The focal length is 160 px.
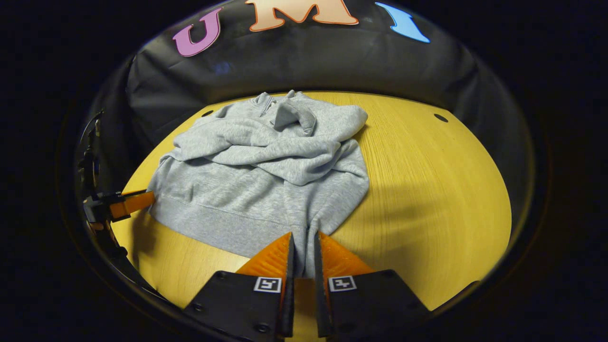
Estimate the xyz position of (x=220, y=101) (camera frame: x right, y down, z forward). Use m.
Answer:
(-0.394, -0.389, 0.557)

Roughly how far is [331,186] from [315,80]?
0.481 m

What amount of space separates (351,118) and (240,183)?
0.675ft

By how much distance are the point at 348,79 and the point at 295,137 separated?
430 millimetres

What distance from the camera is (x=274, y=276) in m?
0.074

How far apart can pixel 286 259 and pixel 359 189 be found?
128 mm

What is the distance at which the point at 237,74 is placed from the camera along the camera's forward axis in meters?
0.431

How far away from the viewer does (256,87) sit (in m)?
0.494

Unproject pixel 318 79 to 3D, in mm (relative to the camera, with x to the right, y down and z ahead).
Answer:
(47, -387, 447)

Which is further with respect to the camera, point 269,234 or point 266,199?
point 266,199

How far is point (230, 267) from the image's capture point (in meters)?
0.123

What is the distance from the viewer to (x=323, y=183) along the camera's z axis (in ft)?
0.631

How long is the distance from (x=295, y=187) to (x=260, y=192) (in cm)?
4.5

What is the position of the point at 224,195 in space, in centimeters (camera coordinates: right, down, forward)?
(-10.5, 3.1, 17.9)

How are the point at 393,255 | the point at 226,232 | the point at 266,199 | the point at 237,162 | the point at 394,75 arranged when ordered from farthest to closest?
the point at 394,75
the point at 237,162
the point at 266,199
the point at 226,232
the point at 393,255

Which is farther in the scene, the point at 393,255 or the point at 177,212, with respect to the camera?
the point at 177,212

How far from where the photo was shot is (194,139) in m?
0.231

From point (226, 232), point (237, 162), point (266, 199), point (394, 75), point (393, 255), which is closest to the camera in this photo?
point (393, 255)

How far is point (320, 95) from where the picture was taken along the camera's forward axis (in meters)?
0.454

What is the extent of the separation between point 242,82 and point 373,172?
0.605 m

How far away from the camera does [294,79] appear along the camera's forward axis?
1.498ft

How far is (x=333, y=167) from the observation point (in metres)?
0.204

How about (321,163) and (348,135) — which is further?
(348,135)
